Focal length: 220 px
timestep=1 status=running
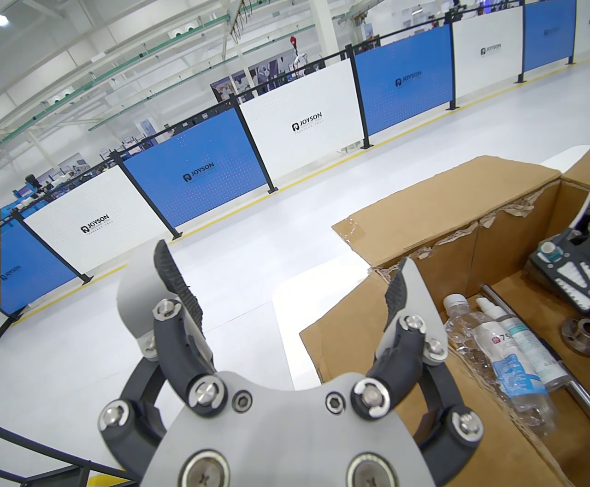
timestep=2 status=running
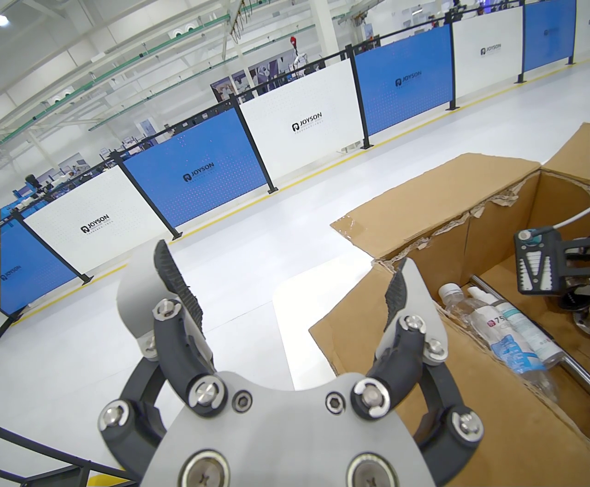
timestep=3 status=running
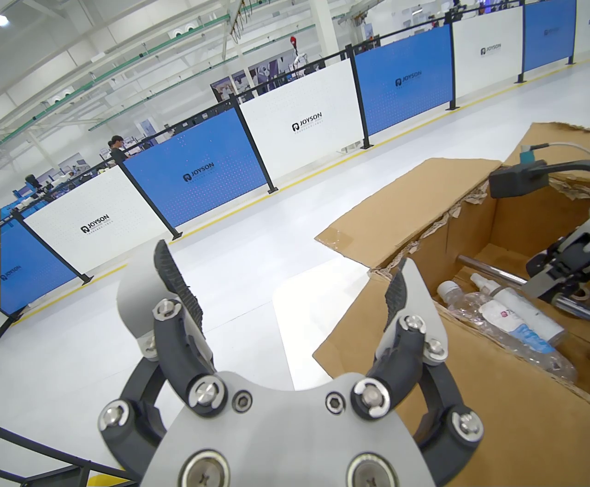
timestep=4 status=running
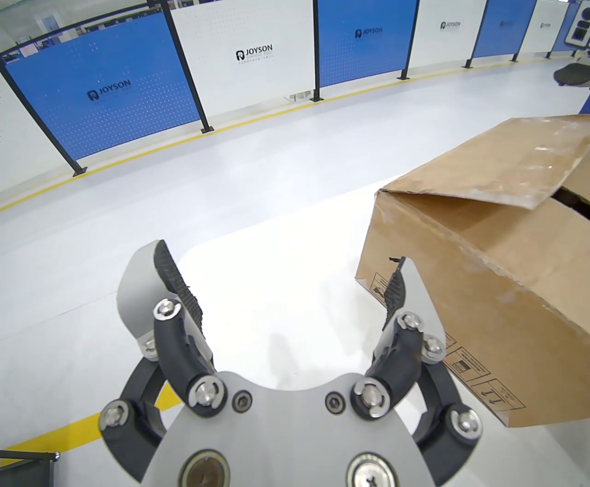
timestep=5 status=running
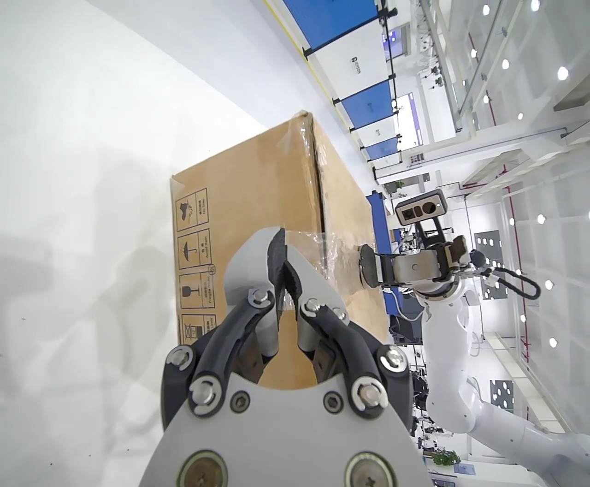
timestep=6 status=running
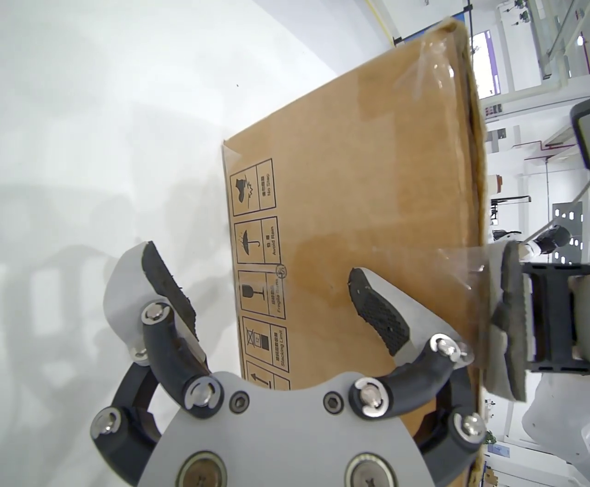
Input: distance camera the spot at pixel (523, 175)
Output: The depth is 5.83 metres.
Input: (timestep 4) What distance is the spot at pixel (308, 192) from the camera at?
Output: Maybe 1.55 metres.
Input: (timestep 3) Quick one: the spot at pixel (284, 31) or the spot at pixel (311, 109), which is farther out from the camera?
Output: The spot at pixel (284, 31), it's more distant.
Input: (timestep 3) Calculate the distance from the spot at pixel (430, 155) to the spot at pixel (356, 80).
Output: Roughly 1.27 metres.
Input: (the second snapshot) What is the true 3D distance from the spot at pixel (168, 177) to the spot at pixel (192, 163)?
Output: That's roughly 0.33 metres.
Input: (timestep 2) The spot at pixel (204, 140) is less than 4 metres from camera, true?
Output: yes
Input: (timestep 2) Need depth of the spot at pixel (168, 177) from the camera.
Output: Maybe 2.56 metres.
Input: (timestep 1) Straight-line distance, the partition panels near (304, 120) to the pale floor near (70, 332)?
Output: It's about 3.40 metres.
